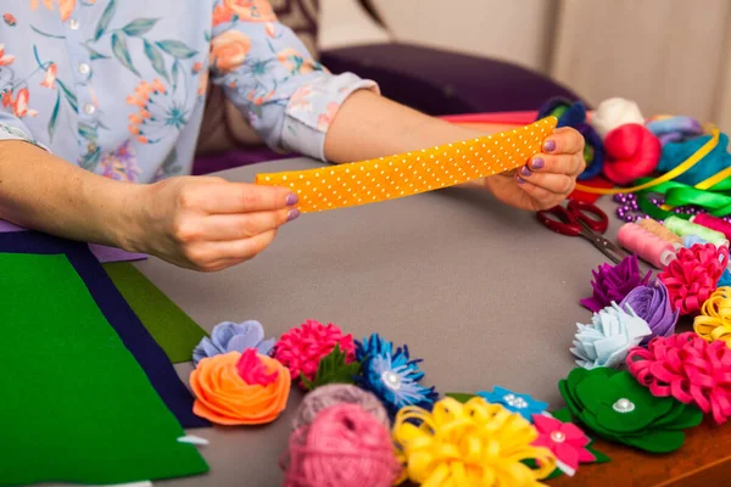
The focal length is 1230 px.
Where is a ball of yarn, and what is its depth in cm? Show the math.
Pixel: (339, 398)
Endpoints: (300, 404), (380, 402)
Apparent size = √((380 - 300)² + (404 - 402)²) = 80 px
True size ≈ 4.7 cm
Depth = focal length · true size / apparent size = 1230 · 4.7 / 80 = 72.3 cm
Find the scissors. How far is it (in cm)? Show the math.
Pixel: (581, 225)
Endpoints: (543, 210), (625, 253)
Apparent size = √((625 - 543)² + (253 - 210)²) = 93 px
True size ≈ 7.9 cm
Depth = focal length · true size / apparent size = 1230 · 7.9 / 93 = 104.5 cm
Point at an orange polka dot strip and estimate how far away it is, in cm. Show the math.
Pixel: (412, 171)
Endpoints: (256, 183), (551, 132)
Apparent size = √((551 - 256)² + (183 - 132)²) = 299 px
True size ≈ 21.8 cm
Depth = focal length · true size / apparent size = 1230 · 21.8 / 299 = 89.7 cm
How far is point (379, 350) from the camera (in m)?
0.79
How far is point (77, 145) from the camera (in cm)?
110.5
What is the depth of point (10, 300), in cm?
84.7
